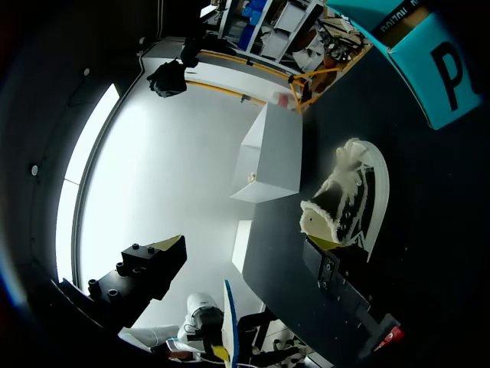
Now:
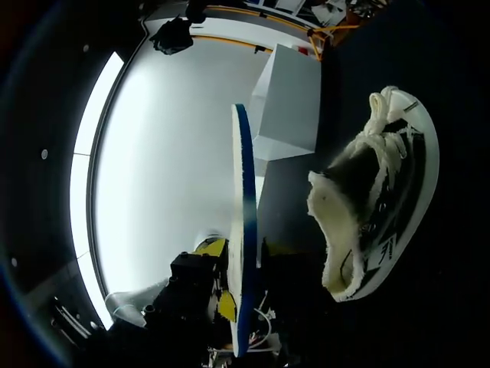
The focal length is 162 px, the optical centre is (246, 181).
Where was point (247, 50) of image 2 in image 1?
[235, 99]
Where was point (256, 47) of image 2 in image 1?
[243, 96]
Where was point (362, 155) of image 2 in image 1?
[332, 187]
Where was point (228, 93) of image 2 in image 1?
[216, 140]
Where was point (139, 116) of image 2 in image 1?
[131, 153]
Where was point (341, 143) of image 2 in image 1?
[318, 183]
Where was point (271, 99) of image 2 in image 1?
[264, 151]
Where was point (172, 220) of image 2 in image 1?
hidden
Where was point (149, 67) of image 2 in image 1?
[143, 105]
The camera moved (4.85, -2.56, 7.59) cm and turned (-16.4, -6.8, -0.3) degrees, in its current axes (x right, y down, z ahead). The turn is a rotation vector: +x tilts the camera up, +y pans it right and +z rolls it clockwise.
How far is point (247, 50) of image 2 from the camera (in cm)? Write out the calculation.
Same point in image 1: (235, 99)
Lens distortion: too large to triangulate
Depth ≈ 141.0 cm
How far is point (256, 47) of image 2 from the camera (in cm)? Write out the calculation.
Same point in image 1: (243, 96)
Lens distortion: too large to triangulate
Depth ≈ 98.0 cm
